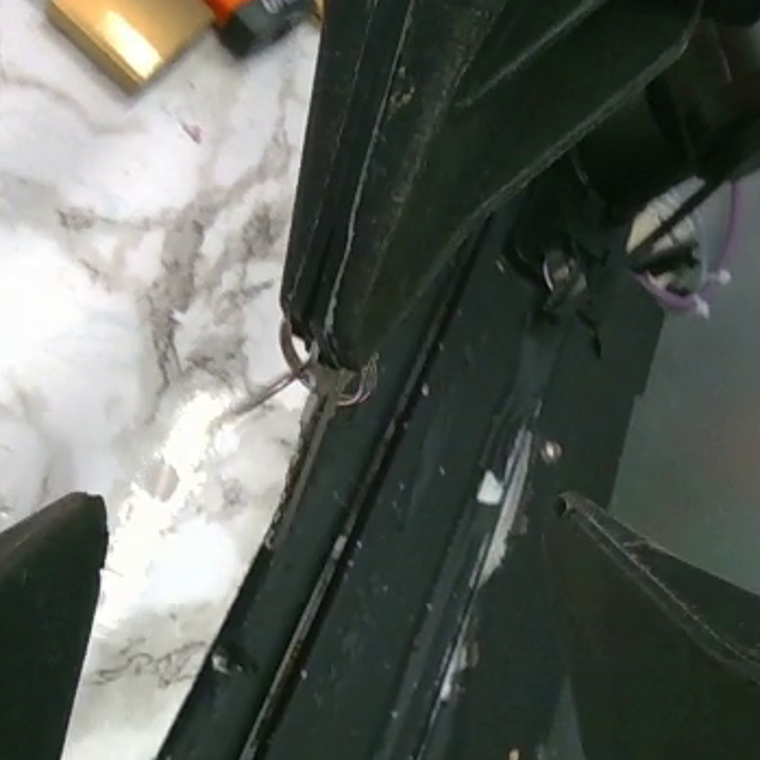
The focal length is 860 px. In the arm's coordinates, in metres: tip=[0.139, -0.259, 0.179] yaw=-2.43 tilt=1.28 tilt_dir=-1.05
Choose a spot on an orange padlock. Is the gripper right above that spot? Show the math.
Orange padlock: pixel (253, 1)
Where the gripper would land: (71, 608)
Gap right in the picture ≈ 0.041 m
Gap up in the picture ≈ 0.253 m
Picture right, in the arm's axes = (cos(yaw), sin(yaw)) = (cos(-2.43), sin(-2.43)) = (-0.757, -0.653)
Picture up, in the arm's axes = (-sin(yaw), cos(yaw)) = (0.653, -0.757)
Move = gap right * picture right + gap up * picture up = 0.041 * (-0.757, -0.653) + 0.253 * (0.653, -0.757) = (0.134, -0.218) m
New position = tip + move = (0.139, -0.259) + (0.134, -0.218) = (0.273, -0.477) m
Length of the move = sqrt(0.134^2 + (-0.218)^2) = 0.256 m
Lined up (within 0.02 m)? 0.256 >= 0.02, so no
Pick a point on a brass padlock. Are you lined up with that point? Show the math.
Brass padlock: pixel (127, 11)
Where the gripper would land: (71, 608)
Gap right in the picture ≈ -0.010 m, ignoring height (the point only appears right of the landing spot because of the viewpoint)
Gap up in the picture ≈ 0.226 m
Picture right, in the arm's axes = (cos(yaw), sin(yaw)) = (cos(-2.43), sin(-2.43)) = (-0.757, -0.653)
Picture up, in the arm's axes = (-sin(yaw), cos(yaw)) = (0.653, -0.757)
Move = gap right * picture right + gap up * picture up = -0.010 * (-0.757, -0.653) + 0.226 * (0.653, -0.757) = (0.155, -0.165) m
New position = tip + move = (0.139, -0.259) + (0.155, -0.165) = (0.294, -0.424) m
Length of the move = sqrt(0.155^2 + (-0.165)^2) = 0.226 m
Lined up (within 0.02 m)? 0.226 >= 0.02, so no
